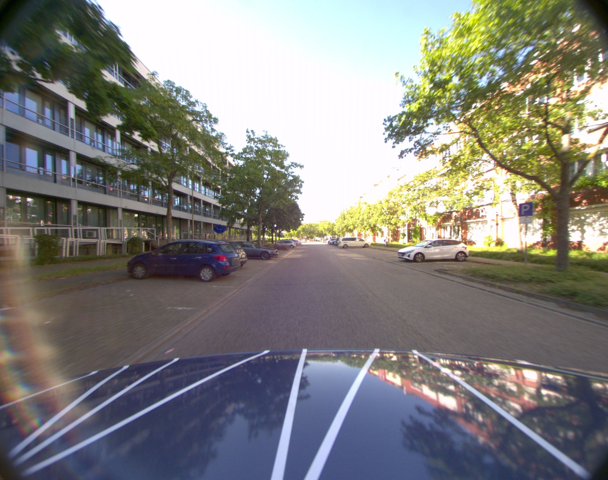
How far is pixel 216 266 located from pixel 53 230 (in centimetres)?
1306

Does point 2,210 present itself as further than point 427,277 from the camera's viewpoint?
Yes

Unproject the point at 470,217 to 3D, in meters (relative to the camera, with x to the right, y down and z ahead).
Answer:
(18.34, -2.72, 23.73)

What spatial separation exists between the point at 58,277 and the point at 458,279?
14623 millimetres

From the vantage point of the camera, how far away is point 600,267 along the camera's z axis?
9.24 meters

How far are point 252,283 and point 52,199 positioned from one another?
18212 mm

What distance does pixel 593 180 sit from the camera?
1246cm

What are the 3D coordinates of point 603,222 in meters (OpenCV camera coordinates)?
(18.34, -1.23, 13.11)

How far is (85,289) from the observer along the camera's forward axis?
648 centimetres

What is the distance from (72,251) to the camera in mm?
13646

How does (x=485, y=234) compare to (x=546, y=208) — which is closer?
(x=546, y=208)

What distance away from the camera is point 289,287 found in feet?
24.2

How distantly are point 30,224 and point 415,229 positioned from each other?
40.8m

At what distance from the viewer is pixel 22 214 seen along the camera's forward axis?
45.1ft

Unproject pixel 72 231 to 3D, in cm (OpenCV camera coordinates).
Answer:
(-1502, -72, 1377)

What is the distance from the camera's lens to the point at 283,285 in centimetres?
786

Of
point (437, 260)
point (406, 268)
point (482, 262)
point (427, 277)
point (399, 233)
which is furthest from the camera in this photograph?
point (399, 233)

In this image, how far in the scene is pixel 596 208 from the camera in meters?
13.3

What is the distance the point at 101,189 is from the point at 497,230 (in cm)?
3677

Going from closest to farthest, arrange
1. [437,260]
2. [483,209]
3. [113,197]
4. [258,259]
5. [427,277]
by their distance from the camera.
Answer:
[427,277], [437,260], [258,259], [113,197], [483,209]

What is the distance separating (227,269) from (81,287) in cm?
436

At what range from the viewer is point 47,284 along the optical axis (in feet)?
23.0

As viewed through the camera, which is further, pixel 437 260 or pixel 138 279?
pixel 437 260
